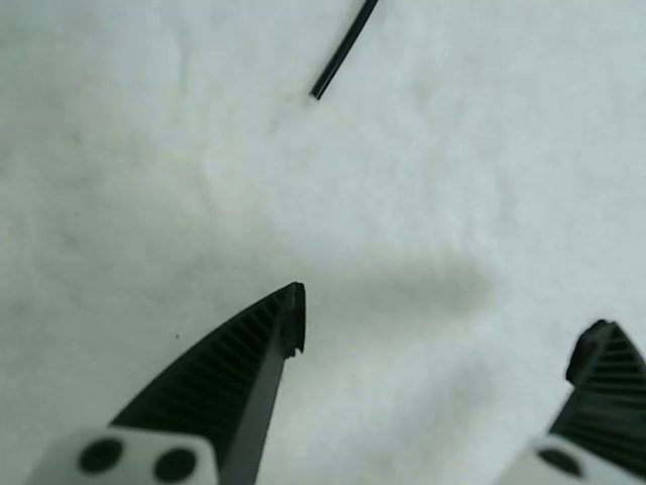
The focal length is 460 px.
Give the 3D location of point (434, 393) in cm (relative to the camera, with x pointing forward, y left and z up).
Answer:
(14.9, -3.8, -5.1)

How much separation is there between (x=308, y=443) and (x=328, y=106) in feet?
0.360

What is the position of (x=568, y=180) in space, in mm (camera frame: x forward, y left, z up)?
(150, -82, 18)

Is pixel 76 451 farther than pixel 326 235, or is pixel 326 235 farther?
pixel 326 235

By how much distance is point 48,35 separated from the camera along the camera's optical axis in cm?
15.1

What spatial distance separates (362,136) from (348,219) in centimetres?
2.8

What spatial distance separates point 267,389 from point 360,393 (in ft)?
0.192

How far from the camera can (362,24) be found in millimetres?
150

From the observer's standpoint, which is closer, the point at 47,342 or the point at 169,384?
the point at 169,384

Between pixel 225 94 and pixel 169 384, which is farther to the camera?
pixel 225 94

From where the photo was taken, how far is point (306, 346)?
150mm

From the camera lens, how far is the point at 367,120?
0.493 ft

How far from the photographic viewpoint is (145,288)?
0.151 meters

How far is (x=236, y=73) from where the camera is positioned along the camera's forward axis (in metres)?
0.151

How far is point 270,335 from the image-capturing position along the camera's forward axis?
0.105 meters

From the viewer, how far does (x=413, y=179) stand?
150 millimetres

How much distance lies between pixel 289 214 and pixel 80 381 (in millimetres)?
87

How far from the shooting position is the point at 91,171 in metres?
0.151

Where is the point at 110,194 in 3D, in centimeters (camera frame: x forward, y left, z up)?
(15.1, 6.8, 1.3)

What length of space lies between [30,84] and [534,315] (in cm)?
18.1

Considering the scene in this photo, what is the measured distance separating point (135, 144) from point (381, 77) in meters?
0.083
